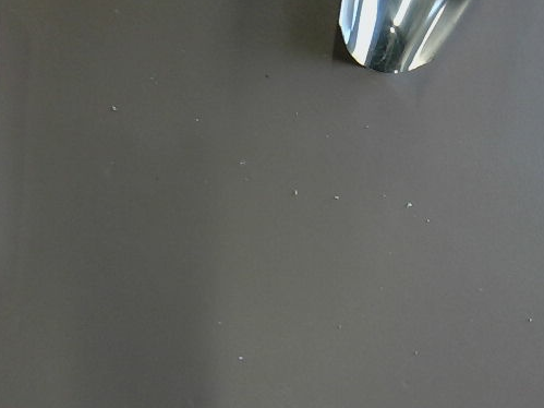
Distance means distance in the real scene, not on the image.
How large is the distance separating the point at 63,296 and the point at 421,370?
0.849 feet

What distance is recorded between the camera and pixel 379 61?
0.347 metres

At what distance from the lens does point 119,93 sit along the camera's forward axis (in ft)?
1.165

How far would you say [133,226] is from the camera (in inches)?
14.00

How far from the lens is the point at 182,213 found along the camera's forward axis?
356 millimetres

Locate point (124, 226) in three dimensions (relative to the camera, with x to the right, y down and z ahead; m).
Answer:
(-0.102, 0.016, 0.355)

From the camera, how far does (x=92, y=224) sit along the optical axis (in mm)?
355

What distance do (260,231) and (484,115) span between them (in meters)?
0.181

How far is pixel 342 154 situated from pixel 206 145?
96 mm

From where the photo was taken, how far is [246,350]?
356 millimetres

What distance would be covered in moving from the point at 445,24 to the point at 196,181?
0.198 meters

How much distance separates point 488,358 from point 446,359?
0.103ft

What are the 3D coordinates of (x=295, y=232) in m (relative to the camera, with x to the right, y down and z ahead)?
(0.017, 0.021, 0.357)

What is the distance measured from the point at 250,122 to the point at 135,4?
11.3cm

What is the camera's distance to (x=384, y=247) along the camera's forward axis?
357 mm

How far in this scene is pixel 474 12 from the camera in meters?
0.357

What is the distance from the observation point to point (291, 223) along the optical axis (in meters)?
0.357

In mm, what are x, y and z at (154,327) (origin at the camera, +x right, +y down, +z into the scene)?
(-83, 87, 356)
